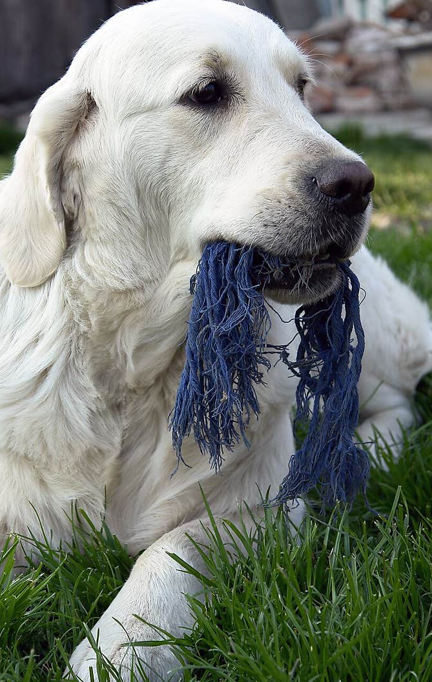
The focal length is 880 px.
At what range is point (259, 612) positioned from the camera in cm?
180

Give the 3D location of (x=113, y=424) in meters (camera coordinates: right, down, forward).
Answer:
(-0.25, 0.21, 2.17)

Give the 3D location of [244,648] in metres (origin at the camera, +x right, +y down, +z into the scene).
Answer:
(0.06, 0.60, 1.71)

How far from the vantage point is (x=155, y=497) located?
2207 mm

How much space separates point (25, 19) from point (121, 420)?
8.85 metres

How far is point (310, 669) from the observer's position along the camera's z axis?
5.35ft

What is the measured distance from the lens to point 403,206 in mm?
5997

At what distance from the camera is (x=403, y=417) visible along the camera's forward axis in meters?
3.06

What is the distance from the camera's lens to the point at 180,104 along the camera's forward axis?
80.0 inches

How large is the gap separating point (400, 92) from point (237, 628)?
9821 mm

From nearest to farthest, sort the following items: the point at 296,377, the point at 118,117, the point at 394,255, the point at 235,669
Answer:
the point at 235,669 → the point at 118,117 → the point at 296,377 → the point at 394,255

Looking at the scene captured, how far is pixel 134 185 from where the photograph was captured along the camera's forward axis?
2.08 metres

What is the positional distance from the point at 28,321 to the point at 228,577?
782 millimetres

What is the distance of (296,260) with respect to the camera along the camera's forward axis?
195 centimetres

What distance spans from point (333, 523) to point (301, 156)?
3.03ft

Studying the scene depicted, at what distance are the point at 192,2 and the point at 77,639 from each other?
1511mm

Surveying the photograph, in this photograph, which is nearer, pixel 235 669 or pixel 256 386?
pixel 235 669

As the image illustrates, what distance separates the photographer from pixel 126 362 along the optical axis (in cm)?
214

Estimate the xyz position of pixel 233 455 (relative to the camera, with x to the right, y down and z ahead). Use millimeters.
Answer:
(43, 285, 2191)

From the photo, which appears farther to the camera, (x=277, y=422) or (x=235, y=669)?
(x=277, y=422)

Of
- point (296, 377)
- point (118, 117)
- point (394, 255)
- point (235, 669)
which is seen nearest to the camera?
point (235, 669)

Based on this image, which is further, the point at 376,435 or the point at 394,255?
the point at 394,255

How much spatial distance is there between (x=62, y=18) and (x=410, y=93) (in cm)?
410
